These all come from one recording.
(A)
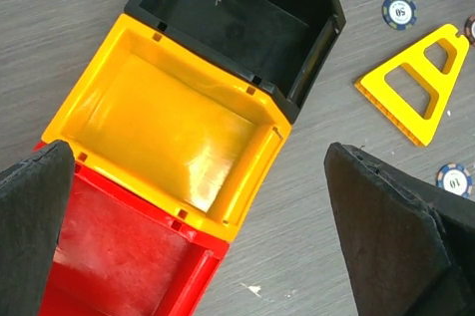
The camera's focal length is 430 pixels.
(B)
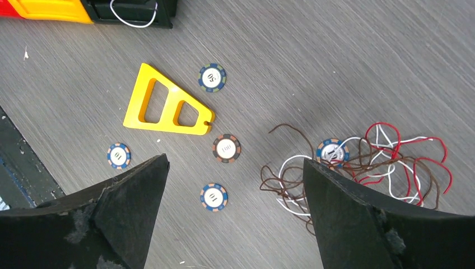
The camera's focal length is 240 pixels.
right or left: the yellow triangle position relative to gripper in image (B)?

Left

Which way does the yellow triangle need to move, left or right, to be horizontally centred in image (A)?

Left

